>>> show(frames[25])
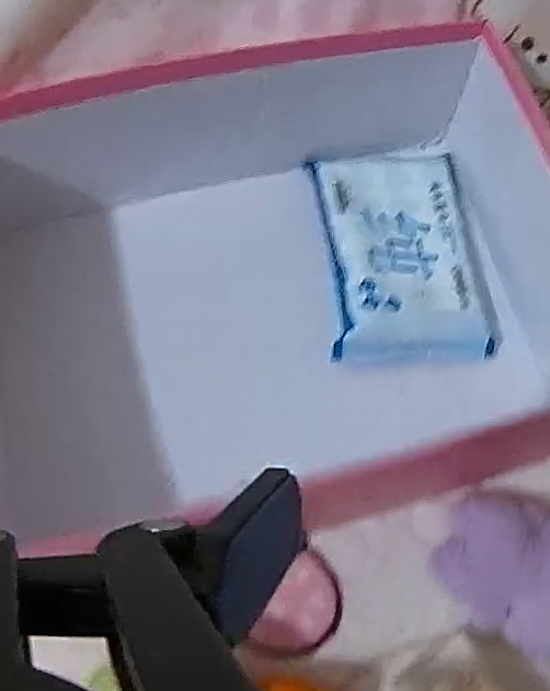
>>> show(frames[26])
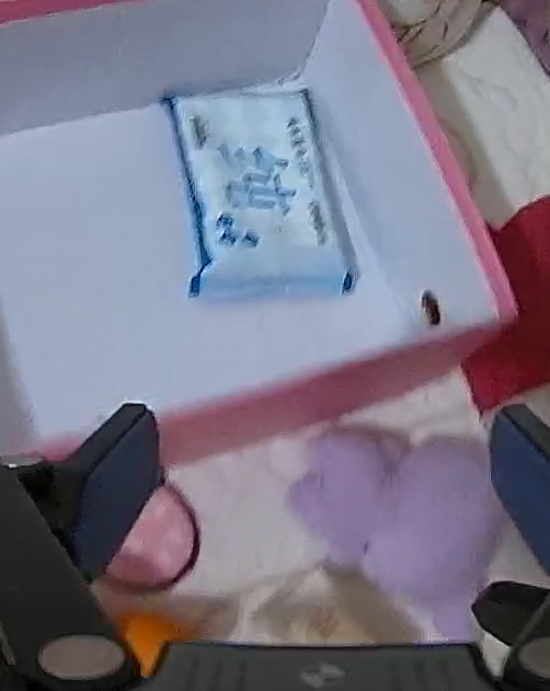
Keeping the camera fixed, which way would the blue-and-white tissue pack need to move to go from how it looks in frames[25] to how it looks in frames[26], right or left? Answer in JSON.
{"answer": "left"}

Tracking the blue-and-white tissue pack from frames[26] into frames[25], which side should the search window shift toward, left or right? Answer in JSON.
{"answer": "right"}

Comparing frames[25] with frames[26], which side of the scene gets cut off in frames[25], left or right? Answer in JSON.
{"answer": "right"}

